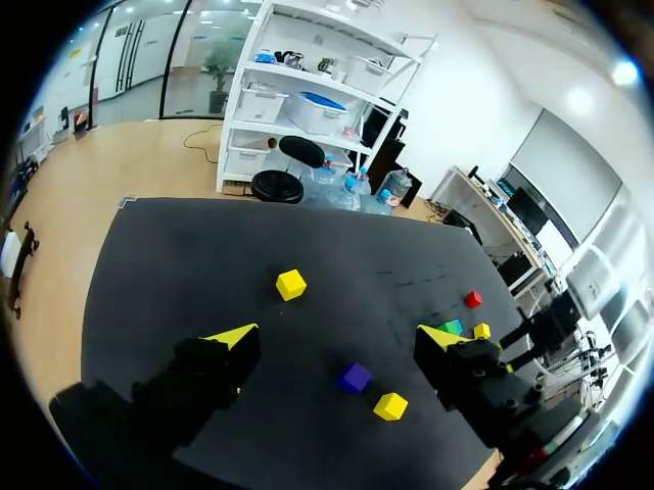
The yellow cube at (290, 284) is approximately 40 millimetres in width.
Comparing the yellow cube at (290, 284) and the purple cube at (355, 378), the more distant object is the yellow cube.
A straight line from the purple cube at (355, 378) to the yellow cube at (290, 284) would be 153 millimetres long.
